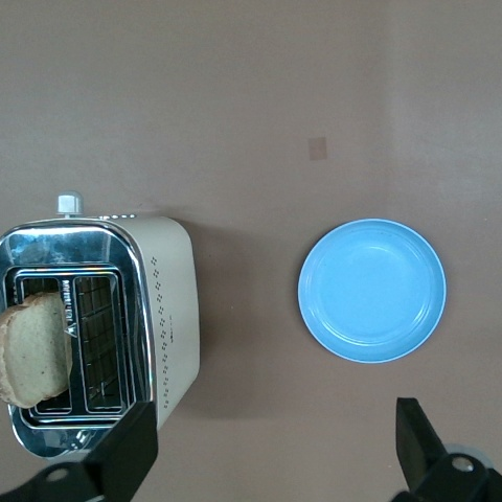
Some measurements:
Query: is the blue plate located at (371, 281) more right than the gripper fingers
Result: Yes
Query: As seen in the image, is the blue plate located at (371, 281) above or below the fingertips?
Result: Above
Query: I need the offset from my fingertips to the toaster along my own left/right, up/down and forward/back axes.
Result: Left: 16.7 cm; up: 2.9 cm; forward: 22.7 cm
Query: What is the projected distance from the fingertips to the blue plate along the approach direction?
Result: About 39.8 cm
